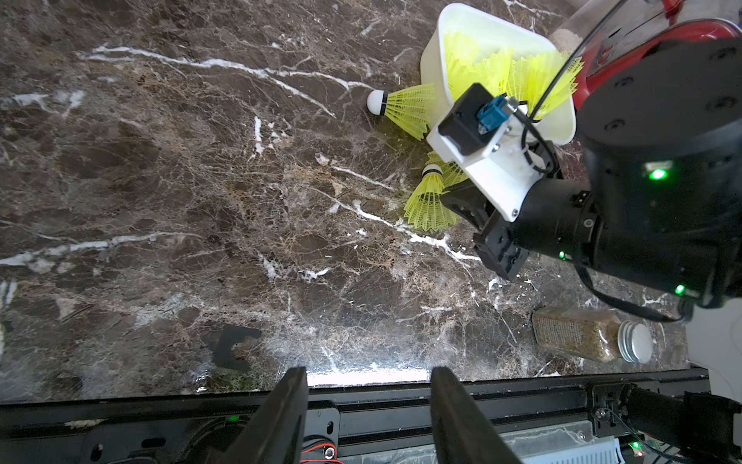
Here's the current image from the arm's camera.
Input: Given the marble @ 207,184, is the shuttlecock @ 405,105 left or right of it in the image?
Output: Right
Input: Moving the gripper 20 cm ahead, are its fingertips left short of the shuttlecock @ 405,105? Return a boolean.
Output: True
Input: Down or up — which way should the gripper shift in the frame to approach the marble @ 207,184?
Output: Up
